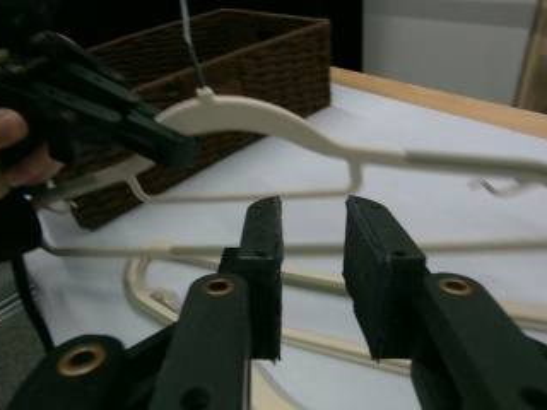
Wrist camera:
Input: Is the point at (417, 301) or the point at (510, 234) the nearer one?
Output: The point at (417, 301)
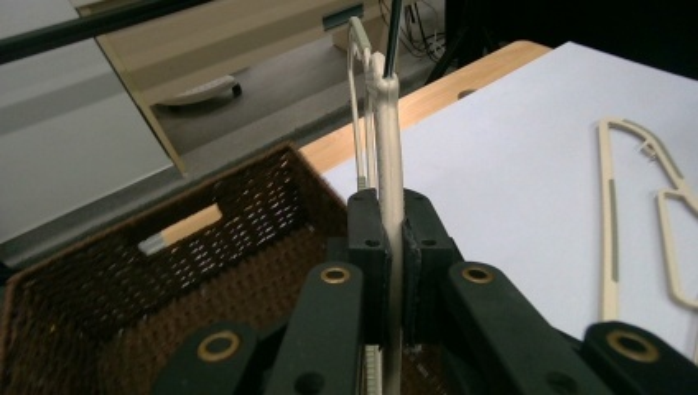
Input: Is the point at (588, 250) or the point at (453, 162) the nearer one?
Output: The point at (588, 250)
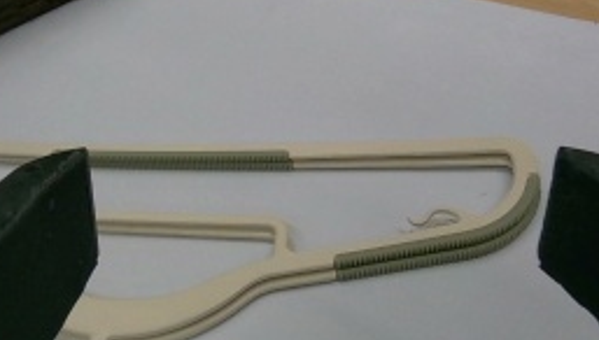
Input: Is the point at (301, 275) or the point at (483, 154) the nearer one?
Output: The point at (301, 275)
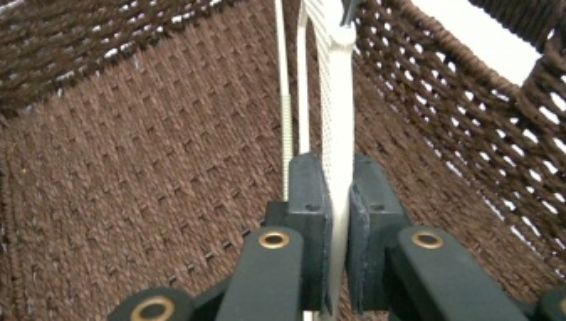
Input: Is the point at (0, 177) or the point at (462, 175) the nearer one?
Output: The point at (462, 175)
